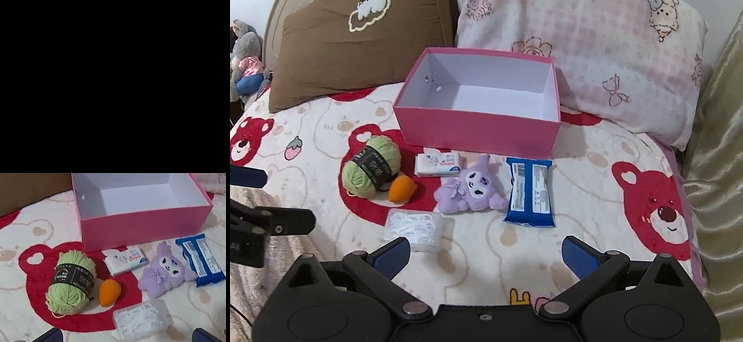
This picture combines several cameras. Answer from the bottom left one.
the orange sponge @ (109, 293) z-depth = 38.3 centimeters
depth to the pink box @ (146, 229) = 42.6 centimeters
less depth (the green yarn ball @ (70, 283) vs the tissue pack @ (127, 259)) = the green yarn ball
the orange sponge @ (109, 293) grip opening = 4.3 centimeters
